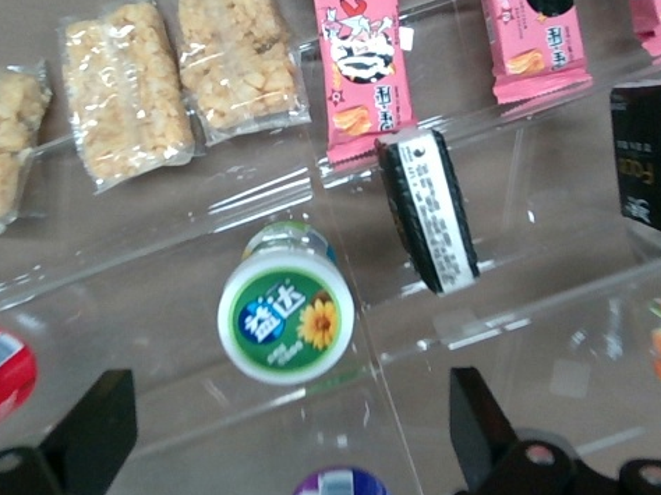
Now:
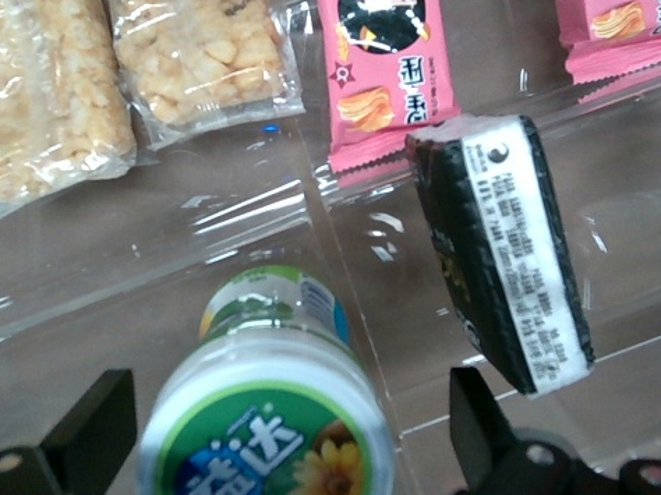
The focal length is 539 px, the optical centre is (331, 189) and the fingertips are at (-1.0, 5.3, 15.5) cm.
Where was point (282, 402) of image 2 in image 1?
[294, 279]
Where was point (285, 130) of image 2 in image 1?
[297, 133]
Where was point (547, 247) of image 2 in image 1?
[449, 206]
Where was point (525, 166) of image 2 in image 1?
[435, 159]
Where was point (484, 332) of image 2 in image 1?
[415, 258]
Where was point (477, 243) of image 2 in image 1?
[407, 203]
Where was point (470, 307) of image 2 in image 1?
[407, 243]
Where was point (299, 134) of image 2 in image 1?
[307, 135]
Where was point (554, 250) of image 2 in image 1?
[453, 208]
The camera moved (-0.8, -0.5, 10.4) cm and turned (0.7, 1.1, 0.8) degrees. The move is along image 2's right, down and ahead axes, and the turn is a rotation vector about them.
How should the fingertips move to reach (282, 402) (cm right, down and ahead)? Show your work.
In image 1: (294, 279)
Lens distortion: small
Corrected for the turn = (294, 279) rotated by (-0.7, -1.1, -0.8) degrees = (285, 287)
Disparity in y = 287 − 402 = -115 px
Pixels from centre = 287 − 189 = 98 px
Depth = (focal length × move down − pixels from centre × move ahead) / disparity = (539 × (-0.5) − 98 × 10.4) / (-115) = (-269.5 − 1019.2) / (-115) = -1288.7 / (-115) = 11.2 cm
Right of the camera = (x − centre x) × depth / focal length = (282 − 331) × 11.2 / 539 = -1.0 cm
Down from the camera = (y − centre y) × depth / focal length = (402 − 189) × 11.2 / 539 = 4.4 cm
Offset = (right, down, depth) − fingertips = (-1.0, 4.4, 11.2) − (-1.0, 5.3, 15.5) = (0.0, -0.9, -4.3) cm
Would closing now pinch that exact spot? maybe
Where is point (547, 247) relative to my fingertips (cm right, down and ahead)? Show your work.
In image 1: (449, 206)
Lens distortion: small
Corrected for the turn = (449, 206) rotated by (-0.7, -1.1, -0.8) degrees = (439, 211)
Disparity in x = 439 − 547 = -108 px
Pixels from centre = 439 − 331 = 108 px
Depth = (focal length × move right − pixels from centre × move ahead) / disparity = (539 × (-0.8) − 108 × 10.4) / (-108) = (-431.2 − 1123.2) / (-108) = -1554.4 / (-108) = 14.4 cm
Right of the camera = (x − centre x) × depth / focal length = (547 − 331) × 14.4 / 539 = 5.8 cm
Down from the camera = (y − centre y) × depth / focal length = (247 − 189) × 14.4 / 539 = 1.5 cm
Offset = (right, down, depth) − fingertips = (5.8, 1.5, 14.4) − (-1.0, 5.3, 15.5) = (6.8, -3.8, -1.1) cm
Would closing now pinch that exact spot? no
